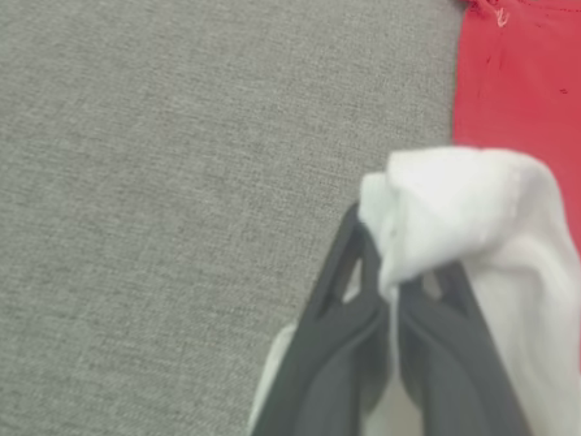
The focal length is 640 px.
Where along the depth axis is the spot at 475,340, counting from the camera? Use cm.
approx. 7.1 centimetres

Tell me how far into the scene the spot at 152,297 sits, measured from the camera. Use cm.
approx. 19.1 centimetres

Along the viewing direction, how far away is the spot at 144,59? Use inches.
approx. 10.3 inches

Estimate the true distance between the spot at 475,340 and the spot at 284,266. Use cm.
approx. 13.2 centimetres

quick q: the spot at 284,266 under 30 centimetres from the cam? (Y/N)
Y

